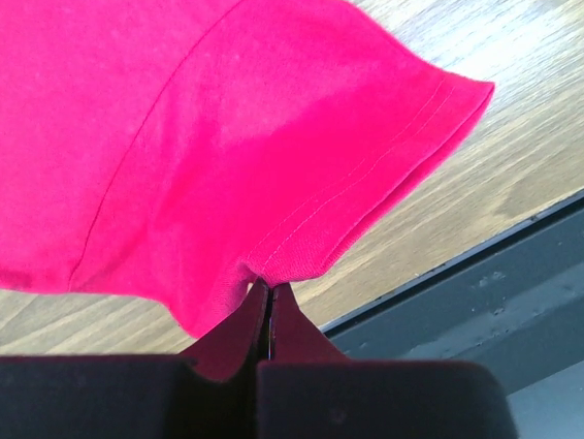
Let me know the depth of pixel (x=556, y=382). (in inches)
Maybe 12 in.
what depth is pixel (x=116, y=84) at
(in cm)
Estimated at 20 cm.
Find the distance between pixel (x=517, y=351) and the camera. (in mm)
Somewhere near 292 mm.
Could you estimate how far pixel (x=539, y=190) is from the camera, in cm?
Roughly 25 cm from the viewpoint.
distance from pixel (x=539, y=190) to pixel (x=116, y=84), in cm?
I'd say 25 cm.
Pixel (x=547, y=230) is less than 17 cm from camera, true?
no
